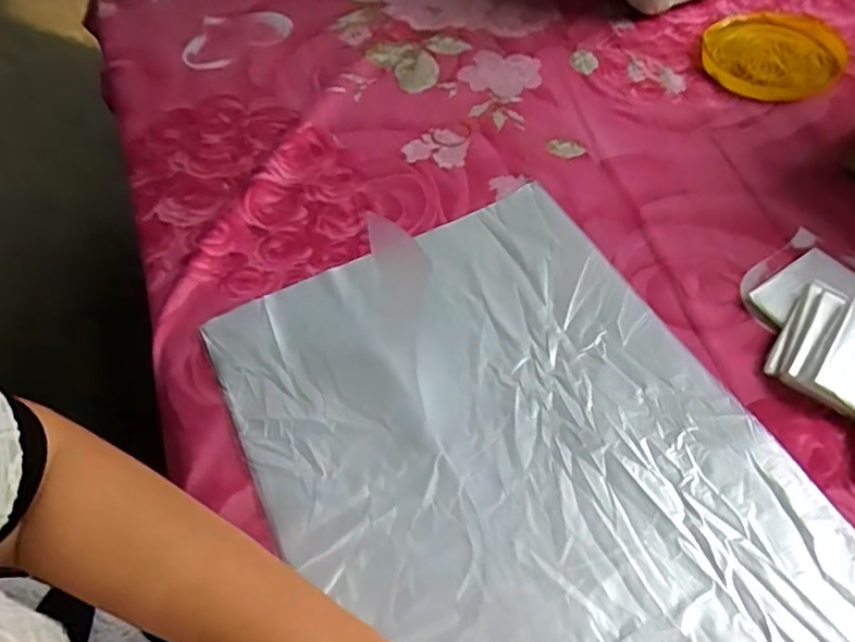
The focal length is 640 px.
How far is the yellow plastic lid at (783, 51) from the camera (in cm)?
64.9
